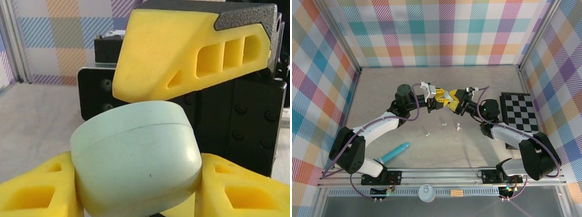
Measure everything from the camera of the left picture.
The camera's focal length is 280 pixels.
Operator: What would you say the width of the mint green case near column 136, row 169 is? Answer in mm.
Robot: 35
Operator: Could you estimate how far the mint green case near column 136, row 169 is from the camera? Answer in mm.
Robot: 69
